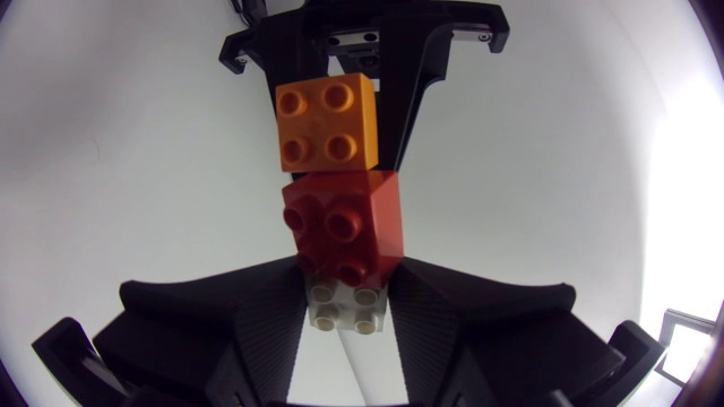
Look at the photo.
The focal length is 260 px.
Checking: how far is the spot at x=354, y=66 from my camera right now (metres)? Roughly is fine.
approximately 0.17 m

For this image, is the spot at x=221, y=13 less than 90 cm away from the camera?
yes

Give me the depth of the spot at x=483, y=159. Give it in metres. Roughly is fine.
approximately 0.63 m

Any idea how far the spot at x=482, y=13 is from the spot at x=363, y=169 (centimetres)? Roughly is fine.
approximately 10 cm

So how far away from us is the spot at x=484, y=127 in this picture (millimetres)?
approximately 635 mm

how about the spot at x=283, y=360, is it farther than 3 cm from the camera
yes

